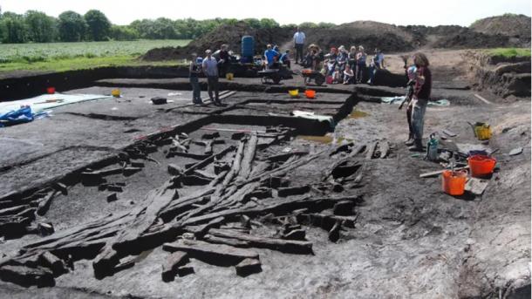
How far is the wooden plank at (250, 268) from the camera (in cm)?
546.9
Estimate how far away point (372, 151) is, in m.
10.133
